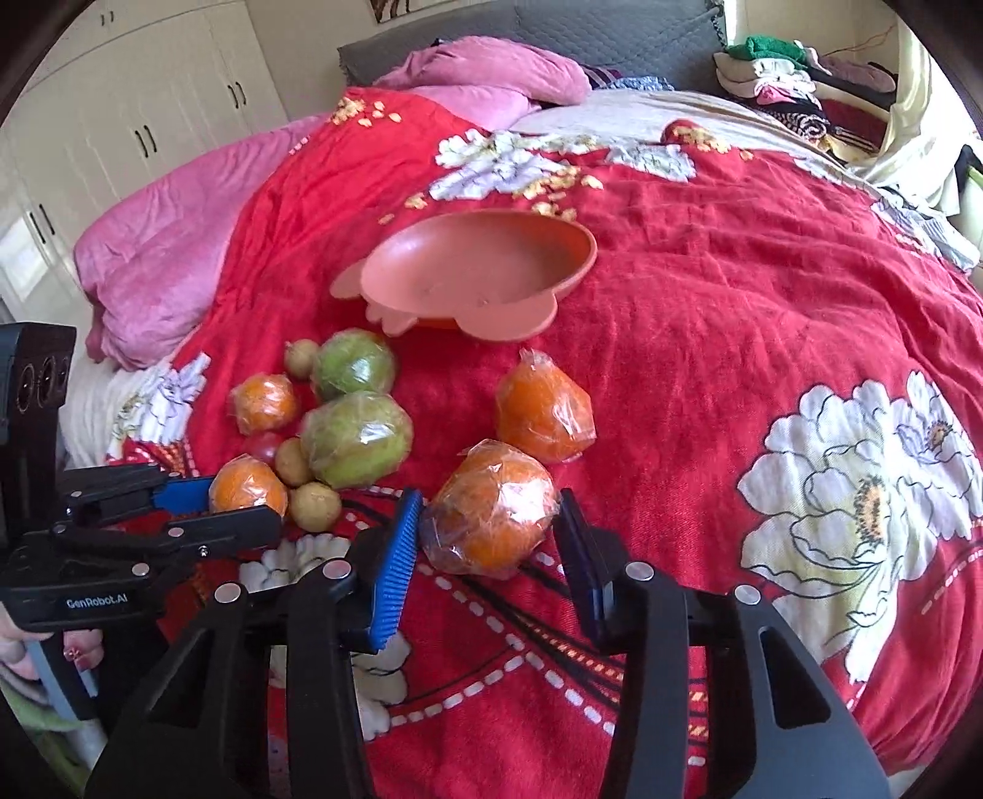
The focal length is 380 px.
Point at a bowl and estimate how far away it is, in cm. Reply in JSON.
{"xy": [493, 276], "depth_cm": 23.9}
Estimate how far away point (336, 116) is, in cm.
39.5
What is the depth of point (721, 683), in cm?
4.9
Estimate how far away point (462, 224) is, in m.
0.268
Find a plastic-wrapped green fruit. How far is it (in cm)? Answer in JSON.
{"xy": [356, 439], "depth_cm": 15.1}
